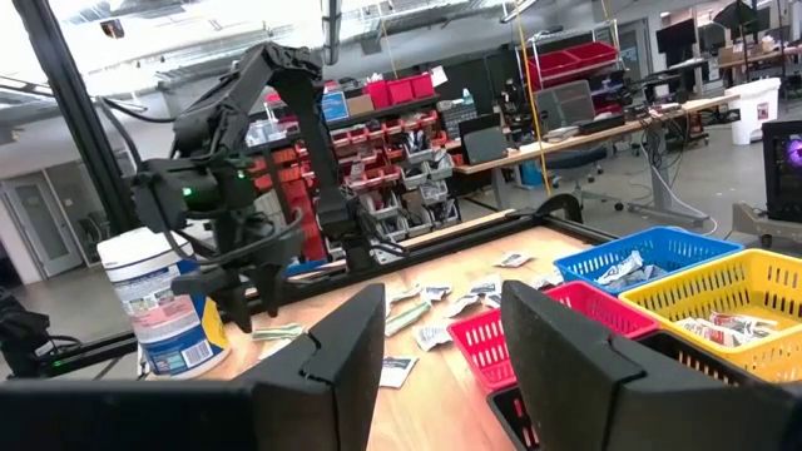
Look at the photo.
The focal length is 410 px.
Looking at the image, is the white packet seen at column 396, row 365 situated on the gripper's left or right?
left
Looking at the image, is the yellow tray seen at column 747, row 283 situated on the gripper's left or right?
right
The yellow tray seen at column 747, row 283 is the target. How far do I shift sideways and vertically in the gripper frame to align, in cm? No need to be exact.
right 32 cm, then down 13 cm
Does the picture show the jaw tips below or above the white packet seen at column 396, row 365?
above
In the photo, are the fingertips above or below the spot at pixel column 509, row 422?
above
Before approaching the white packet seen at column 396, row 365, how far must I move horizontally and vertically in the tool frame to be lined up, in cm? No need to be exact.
left 2 cm, then down 25 cm
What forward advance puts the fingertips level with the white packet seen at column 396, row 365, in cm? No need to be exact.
28 cm
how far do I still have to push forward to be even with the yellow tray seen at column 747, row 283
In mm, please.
251 mm
